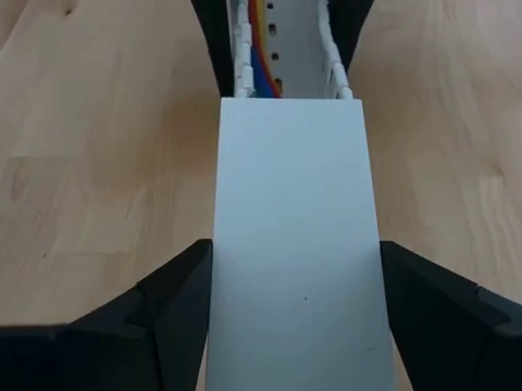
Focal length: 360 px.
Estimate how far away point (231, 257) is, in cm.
10.3
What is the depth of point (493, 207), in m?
0.16
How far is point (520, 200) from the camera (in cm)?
16.3
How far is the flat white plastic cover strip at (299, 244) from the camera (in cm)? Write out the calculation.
Physical span ≈ 4.8 cm
Opposite edges: (213, 244), (378, 244)
Span in the image = 378 − 213 = 165 px
Depth = focal length × physical span / span in the image = 360 × 4.8 / 165 = 10.5 cm
